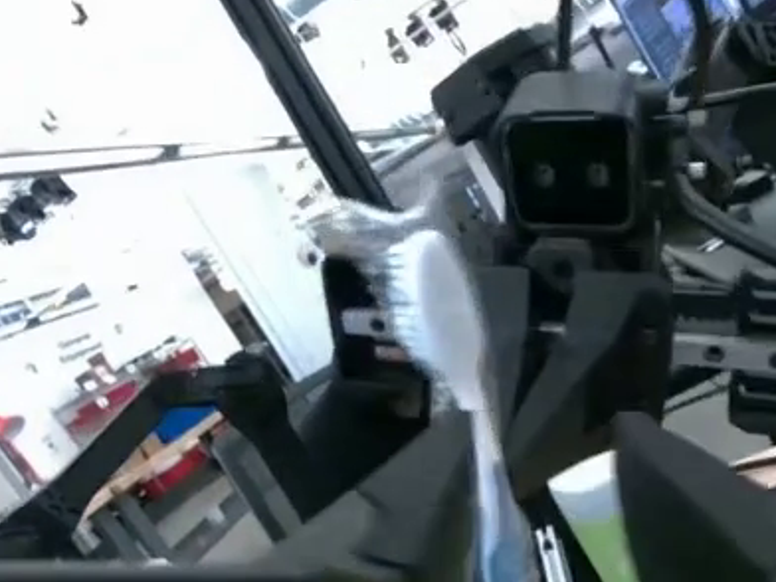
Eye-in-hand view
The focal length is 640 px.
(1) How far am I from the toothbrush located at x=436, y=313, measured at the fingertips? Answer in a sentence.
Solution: Right now, the toothbrush located at x=436, y=313 is 0.036 m from the gripper tips.
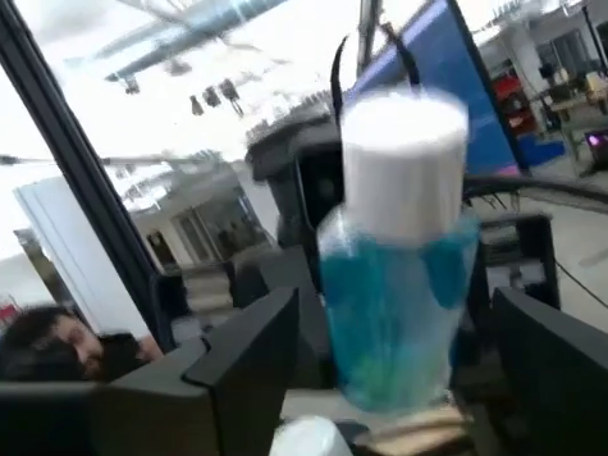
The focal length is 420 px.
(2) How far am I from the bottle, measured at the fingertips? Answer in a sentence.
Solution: Right now, the bottle is 0.037 m from the gripper tips.
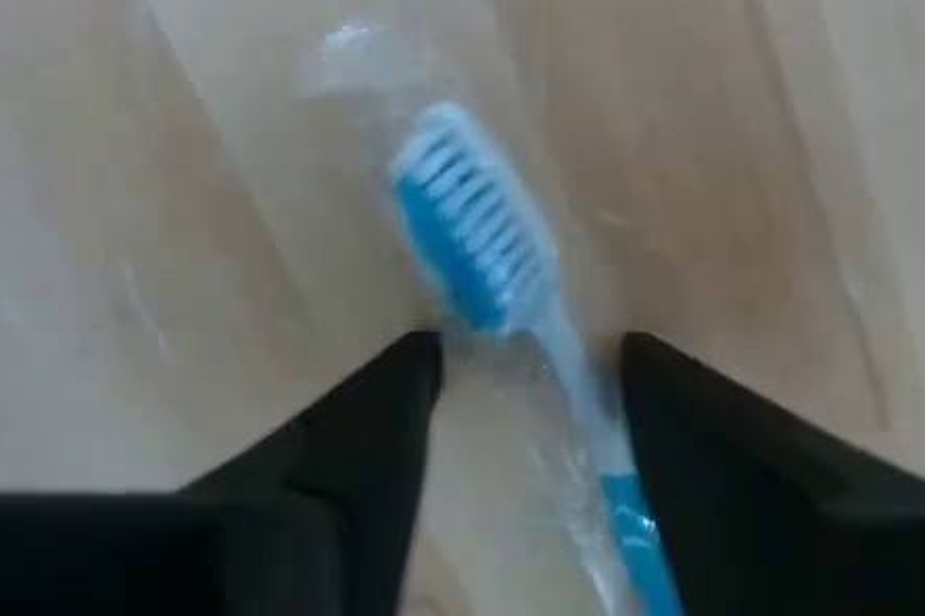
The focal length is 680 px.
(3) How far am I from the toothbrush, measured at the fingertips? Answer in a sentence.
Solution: Right now, the toothbrush is 0.030 m from the gripper tips.
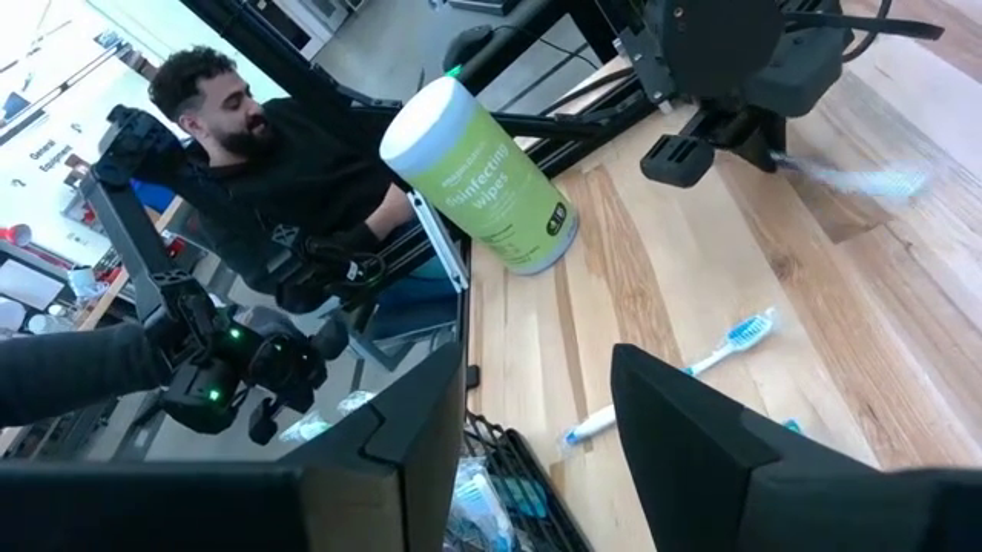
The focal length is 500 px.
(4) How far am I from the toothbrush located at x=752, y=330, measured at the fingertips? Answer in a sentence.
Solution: Right now, the toothbrush located at x=752, y=330 is 0.303 m from the gripper tips.
